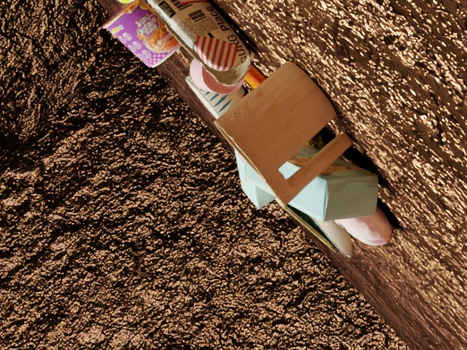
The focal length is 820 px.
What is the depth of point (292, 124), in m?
0.832
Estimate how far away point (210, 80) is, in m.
1.208
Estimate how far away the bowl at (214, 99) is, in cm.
142.3
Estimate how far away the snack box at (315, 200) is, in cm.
97.4
